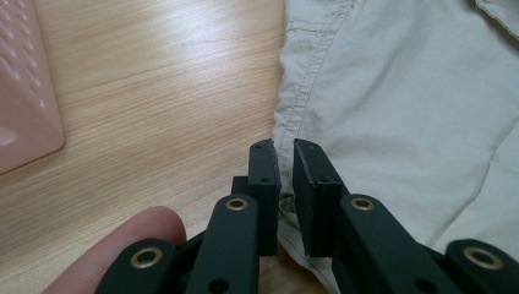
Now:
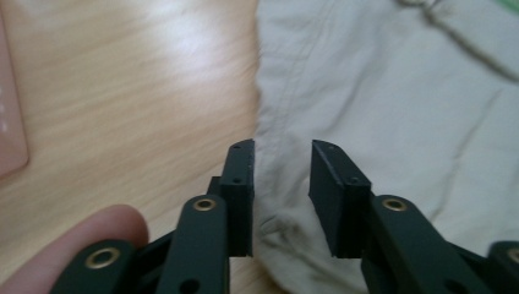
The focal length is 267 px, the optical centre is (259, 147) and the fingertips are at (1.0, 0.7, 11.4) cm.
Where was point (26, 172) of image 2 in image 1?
[61, 154]
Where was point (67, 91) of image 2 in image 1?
[103, 69]
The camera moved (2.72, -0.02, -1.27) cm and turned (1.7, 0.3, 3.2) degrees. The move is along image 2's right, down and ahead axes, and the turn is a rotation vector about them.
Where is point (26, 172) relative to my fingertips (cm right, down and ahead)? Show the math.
Same point in image 1: (61, 154)
Lens distortion: small
Without the rotation = (61, 154) rotated by (-1.7, -0.3, -3.2) degrees = (59, 173)
Parallax in x = 59 - 26 = 33 px
Pixels from centre = 59 - 259 = -200 px
Depth = (focal length · move right - pixels from centre · move ahead) / parallax = (267 · 2.72 - (-200) · (-1.27)) / 33 = (726.24 - 254) / 33 = 472.24 / 33 = 14.3 cm
Right of the camera ≈ -12.7 cm
Down from the camera ≈ 1.3 cm
Offset = (right, down, depth) - fingertips = (-12.7, 1.3, 14.3) - (1.0, 0.7, 11.4) = (-13.7, 0.6, 2.9) cm
Between the fingers? no
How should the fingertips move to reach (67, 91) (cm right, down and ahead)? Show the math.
Same point in image 1: (103, 69)
Lens distortion: small
Without the rotation = (103, 69) rotated by (-1.7, -0.3, -3.2) degrees = (98, 86)
Parallax in x = 98 - 67 = 31 px
Pixels from centre = 98 - 259 = -161 px
Depth = (focal length · move right - pixels from centre · move ahead) / parallax = (267 · 2.72 - (-161) · (-1.27)) / 31 = (726.24 - 204.47) / 31 = 521.77 / 31 = 16.8 cm
Right of the camera = (x - centre x) · depth / focal length = (67 - 259) · 16.8 / 267 = -12.1 cm
Down from the camera = (y - centre y) · depth / focal length = (91 - 147) · 16.8 / 267 = -3.5 cm
Offset = (right, down, depth) - fingertips = (-12.1, -3.5, 16.8) - (1.0, 0.7, 11.4) = (-13.1, -4.2, 5.4) cm
Between the fingers? no
